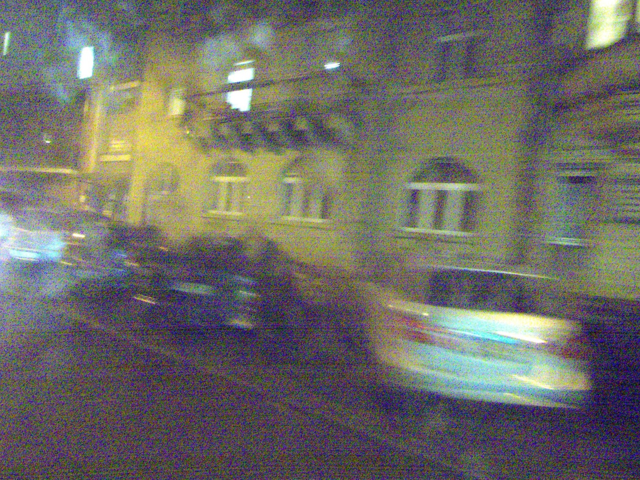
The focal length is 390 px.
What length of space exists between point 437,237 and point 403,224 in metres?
1.14

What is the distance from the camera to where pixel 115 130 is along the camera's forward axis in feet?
62.1

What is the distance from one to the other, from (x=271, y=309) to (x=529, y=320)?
3717 millimetres

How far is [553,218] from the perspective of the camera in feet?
28.8

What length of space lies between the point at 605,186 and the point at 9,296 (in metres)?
11.7

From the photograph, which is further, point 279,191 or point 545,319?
point 279,191

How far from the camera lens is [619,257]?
26.0ft

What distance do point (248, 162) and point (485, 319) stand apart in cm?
1087

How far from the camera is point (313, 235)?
11.5 meters

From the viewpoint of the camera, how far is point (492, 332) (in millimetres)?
3369

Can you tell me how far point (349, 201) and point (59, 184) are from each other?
705 inches

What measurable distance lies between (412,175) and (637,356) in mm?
7279

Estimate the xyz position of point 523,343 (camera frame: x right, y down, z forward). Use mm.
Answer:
(1769, 863, 3408)

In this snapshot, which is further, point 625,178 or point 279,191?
point 279,191

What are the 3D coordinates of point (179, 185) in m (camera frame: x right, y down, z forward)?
(-5.60, -2.09, 15.86)

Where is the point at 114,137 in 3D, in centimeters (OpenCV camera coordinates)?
(-986, -473, 1914)

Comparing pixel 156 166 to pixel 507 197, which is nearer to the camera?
pixel 507 197

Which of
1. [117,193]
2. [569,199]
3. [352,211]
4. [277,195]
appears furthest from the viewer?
[117,193]

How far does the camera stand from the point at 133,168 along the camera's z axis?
17.2 m

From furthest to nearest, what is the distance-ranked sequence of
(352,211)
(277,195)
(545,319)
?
(277,195) > (352,211) > (545,319)

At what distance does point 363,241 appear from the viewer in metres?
10.7

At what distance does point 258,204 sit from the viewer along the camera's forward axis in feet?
41.8

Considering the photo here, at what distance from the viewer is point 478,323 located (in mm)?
3392
